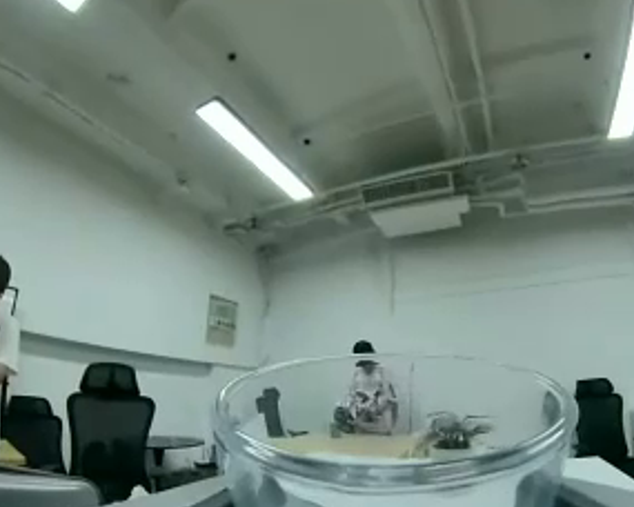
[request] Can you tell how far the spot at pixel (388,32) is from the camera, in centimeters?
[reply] Its depth is about 234 cm.
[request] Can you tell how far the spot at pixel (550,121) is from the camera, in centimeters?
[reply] Its depth is about 283 cm.
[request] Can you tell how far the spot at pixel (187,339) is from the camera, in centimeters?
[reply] Its depth is about 356 cm.
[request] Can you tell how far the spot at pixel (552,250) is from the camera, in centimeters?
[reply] Its depth is about 292 cm.
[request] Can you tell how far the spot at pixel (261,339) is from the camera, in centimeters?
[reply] Its depth is about 446 cm.
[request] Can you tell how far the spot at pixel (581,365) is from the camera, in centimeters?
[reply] Its depth is about 235 cm.
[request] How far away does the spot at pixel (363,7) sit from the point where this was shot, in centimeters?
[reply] The spot at pixel (363,7) sits about 219 cm away.
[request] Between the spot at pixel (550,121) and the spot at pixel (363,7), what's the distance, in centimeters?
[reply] They're about 212 cm apart.
